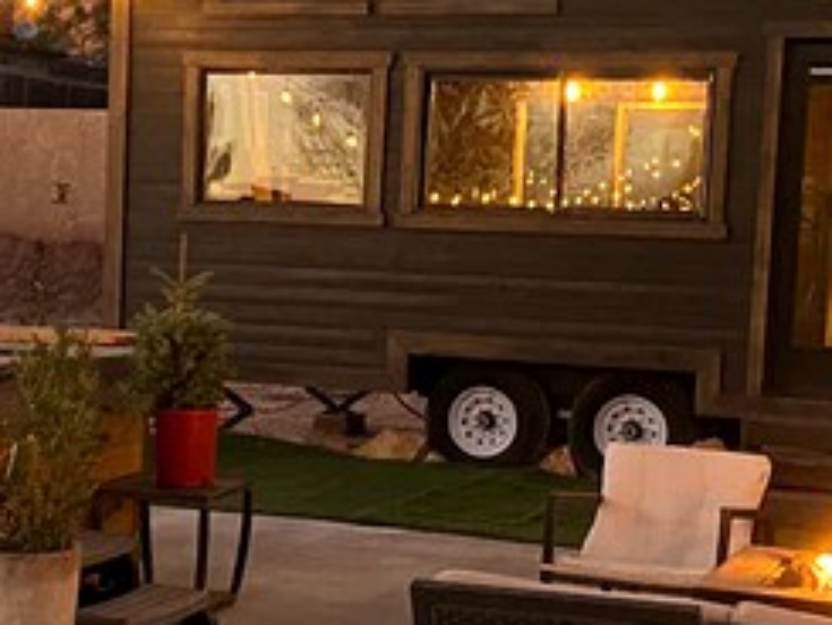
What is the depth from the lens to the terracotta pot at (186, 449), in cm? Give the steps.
Edge pixels: (186, 406), (186, 491)
True size across the view ≈ 33.9 cm
Apparent size = 491 − 406 = 85 px
Focal length ≈ 1940 px
Depth = focal length × true size / apparent size = 1940 × 33.9 / 85 = 773.7 cm
